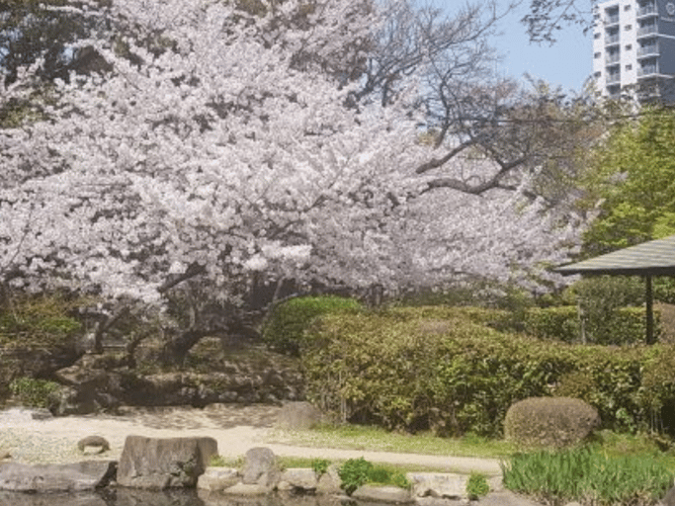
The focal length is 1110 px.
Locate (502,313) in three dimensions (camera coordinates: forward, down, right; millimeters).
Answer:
(24379, 1337, 3632)

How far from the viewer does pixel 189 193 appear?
18367 mm

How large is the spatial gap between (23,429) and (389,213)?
8677mm

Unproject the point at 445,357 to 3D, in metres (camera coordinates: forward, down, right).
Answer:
(15.75, 1.48, 1.53)

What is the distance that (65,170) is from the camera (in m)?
21.7

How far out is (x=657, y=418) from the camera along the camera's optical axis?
14534mm

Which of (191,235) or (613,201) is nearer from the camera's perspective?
(191,235)

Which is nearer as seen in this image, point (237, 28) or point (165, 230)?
point (165, 230)

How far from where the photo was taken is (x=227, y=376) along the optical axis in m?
21.4

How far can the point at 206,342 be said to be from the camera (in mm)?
26666

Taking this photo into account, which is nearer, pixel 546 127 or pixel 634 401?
pixel 634 401

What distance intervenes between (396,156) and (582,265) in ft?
14.3

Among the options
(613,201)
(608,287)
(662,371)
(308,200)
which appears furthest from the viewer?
(613,201)

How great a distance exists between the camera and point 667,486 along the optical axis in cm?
1074

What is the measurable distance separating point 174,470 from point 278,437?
2.65 metres

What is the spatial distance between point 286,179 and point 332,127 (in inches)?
171

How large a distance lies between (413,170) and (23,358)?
8.72m

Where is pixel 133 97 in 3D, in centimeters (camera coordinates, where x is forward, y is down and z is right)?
(2167, -304, -398)

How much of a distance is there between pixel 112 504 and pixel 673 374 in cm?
692

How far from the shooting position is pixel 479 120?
97.7ft

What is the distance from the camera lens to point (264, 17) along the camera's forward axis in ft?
90.3

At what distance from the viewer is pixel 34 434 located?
16.1 meters

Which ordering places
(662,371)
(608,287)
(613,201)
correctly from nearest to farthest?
(662,371) < (608,287) < (613,201)
